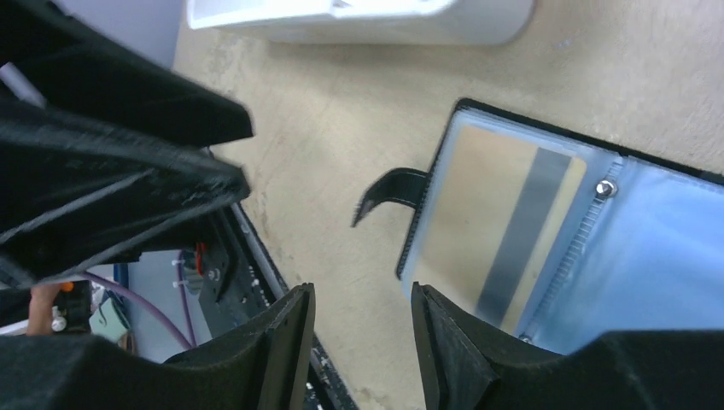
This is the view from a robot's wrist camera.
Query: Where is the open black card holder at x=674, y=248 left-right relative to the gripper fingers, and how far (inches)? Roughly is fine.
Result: right 4 inches
